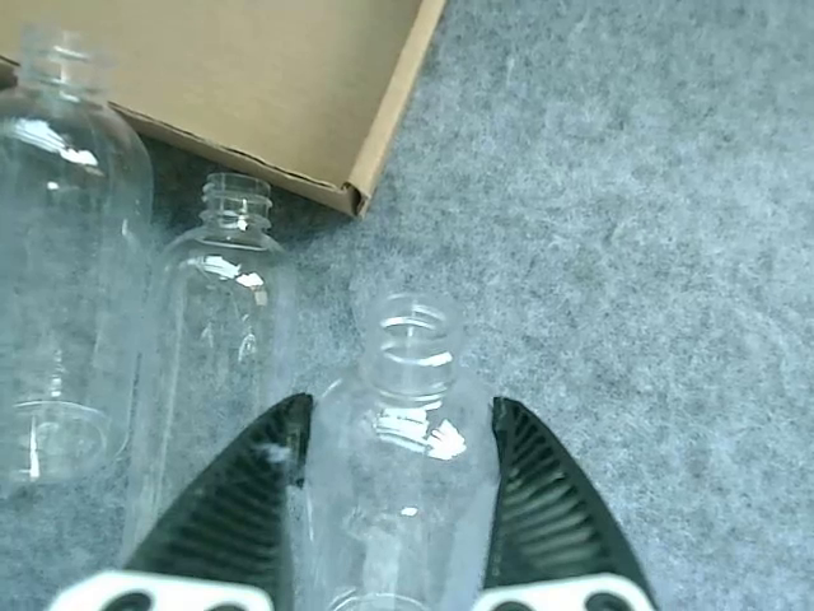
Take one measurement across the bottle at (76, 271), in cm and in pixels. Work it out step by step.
Actual span ≈ 13.8 cm
Opposite edges: (76, 35), (76, 476)
Apparent span = 476 − 35 = 441 px
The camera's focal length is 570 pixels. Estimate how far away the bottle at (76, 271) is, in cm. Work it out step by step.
Distance from the camera = focal length × actual span ÷ apparent span = 570 × 13.8 ÷ 441 = 17.8 cm
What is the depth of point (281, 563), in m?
0.084
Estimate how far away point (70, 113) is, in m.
0.137
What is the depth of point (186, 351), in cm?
18.3
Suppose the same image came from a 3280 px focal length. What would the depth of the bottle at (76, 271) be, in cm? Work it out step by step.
Distance from the camera = focal length × actual span ÷ apparent span = 3280 × 13.8 ÷ 441 = 102.6 cm
